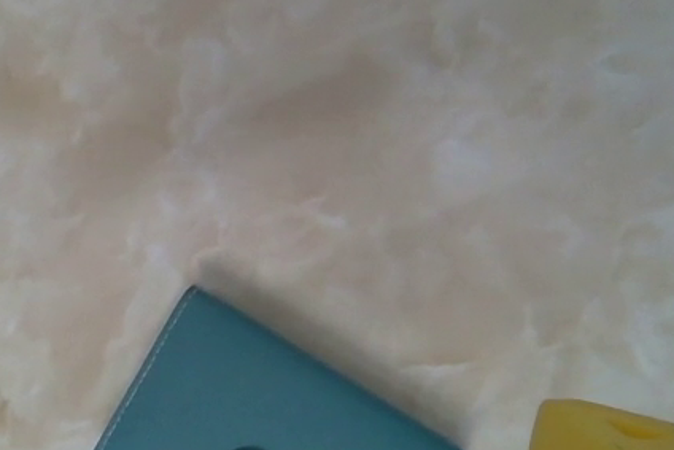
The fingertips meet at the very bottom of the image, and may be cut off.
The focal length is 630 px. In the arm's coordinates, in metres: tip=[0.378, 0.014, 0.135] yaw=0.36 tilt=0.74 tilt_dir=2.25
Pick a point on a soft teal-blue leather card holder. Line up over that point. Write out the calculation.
Soft teal-blue leather card holder: pixel (229, 414)
Spot straight below the gripper: (347, 390)
Offset right in the picture ≈ -0.037 m
Offset up in the picture ≈ -0.008 m
Picture right, in the arm's axes = (cos(yaw), sin(yaw)) = (cos(0.36), sin(0.36)) = (0.936, 0.352)
Picture up, in the arm's axes = (-sin(yaw), cos(yaw)) = (-0.352, 0.936)
Move = offset right × picture right + offset up × picture up = -0.037 × (0.936, 0.352) + (-0.008) × (-0.352, 0.936) = (-0.032, -0.021) m
New position = tip + move = (0.378, 0.014) + (-0.032, -0.021) = (0.346, -0.007) m
Length of the move = √((-0.032)² + (-0.021)²) = 0.038 m
Lined up before the move (within 0.02 m)? 0.038 ≥ 0.02, so no
